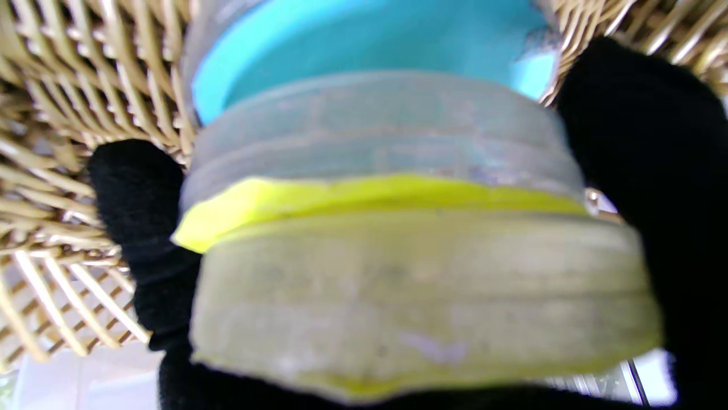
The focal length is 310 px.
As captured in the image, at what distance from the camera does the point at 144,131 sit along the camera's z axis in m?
0.099

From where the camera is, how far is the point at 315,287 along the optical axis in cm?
5.2

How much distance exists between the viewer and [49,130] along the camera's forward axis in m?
0.088

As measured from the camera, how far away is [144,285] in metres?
0.073

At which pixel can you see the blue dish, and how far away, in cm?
[364,40], 6.0 cm

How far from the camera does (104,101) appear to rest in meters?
0.087

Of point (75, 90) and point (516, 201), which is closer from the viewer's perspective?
point (516, 201)

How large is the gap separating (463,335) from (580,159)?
0.044 m

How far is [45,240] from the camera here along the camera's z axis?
10.2 centimetres

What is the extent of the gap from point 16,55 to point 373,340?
99 millimetres

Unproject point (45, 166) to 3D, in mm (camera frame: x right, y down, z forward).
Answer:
(-96, -10, 90)

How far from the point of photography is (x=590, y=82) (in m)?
0.062

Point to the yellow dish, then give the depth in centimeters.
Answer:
(421, 296), 5.0 centimeters

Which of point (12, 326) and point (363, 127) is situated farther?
point (12, 326)

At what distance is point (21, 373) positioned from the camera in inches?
11.48

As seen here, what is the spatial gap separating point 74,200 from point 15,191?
2.0 cm

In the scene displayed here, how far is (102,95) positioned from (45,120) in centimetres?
1.8

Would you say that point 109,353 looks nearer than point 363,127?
No

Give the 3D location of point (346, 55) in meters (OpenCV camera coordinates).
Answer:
(-0.005, -0.029, 0.061)
